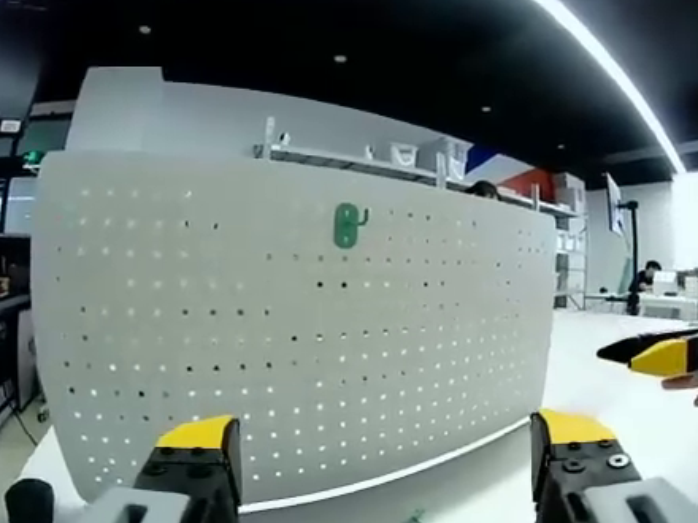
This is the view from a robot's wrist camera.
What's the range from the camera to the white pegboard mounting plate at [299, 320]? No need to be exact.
0.3 meters, roughly.
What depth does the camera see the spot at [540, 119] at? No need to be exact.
The camera is 3.0 meters from the spot at [540, 119].
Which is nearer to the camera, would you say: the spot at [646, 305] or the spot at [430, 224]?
I'd say the spot at [430, 224].
